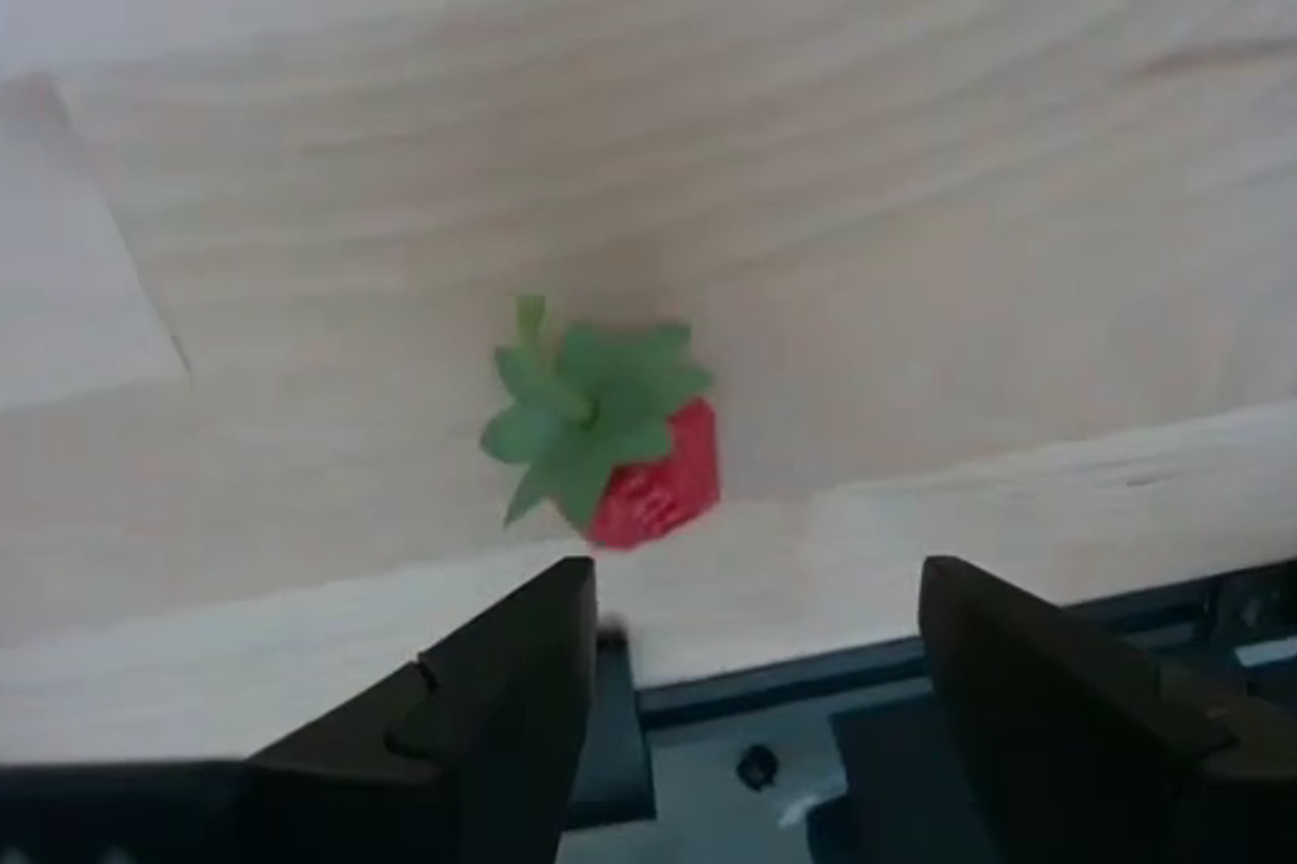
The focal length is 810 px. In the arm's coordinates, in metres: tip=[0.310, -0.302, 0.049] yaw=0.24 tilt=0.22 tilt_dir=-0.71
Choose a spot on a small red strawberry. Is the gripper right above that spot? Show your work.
Small red strawberry: pixel (604, 426)
Where the gripper would land: (729, 482)
Offset right in the picture ≈ -0.019 m
Offset up in the picture ≈ 0.013 m
Picture right, in the arm's axes = (cos(yaw), sin(yaw)) = (cos(0.24), sin(0.24)) = (0.971, 0.238)
Picture up, in the arm's axes = (-sin(yaw), cos(yaw)) = (-0.238, 0.971)
Move = offset right · picture right + offset up · picture up = -0.019 · (0.971, 0.238) + 0.013 · (-0.238, 0.971) = (-0.022, 0.008) m
Target = tip + move = (0.310, -0.302) + (-0.022, 0.008) = (0.288, -0.294) m
Distance to move = √((-0.022)² + 0.008²) = 0.023 m
Lined up (within 0.02 m)? 0.023 ≥ 0.02, so no
